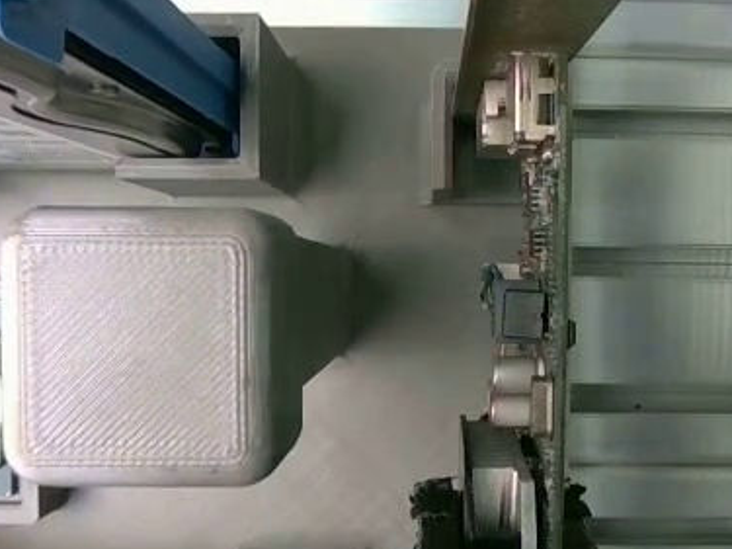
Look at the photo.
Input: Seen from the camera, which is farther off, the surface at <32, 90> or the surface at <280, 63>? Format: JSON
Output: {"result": "surface at <280, 63>"}
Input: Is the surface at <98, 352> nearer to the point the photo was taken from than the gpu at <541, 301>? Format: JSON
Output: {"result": true}
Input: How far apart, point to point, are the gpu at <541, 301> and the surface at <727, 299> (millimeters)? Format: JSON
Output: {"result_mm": 104}
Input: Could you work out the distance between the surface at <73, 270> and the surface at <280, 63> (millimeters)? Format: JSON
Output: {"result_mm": 129}
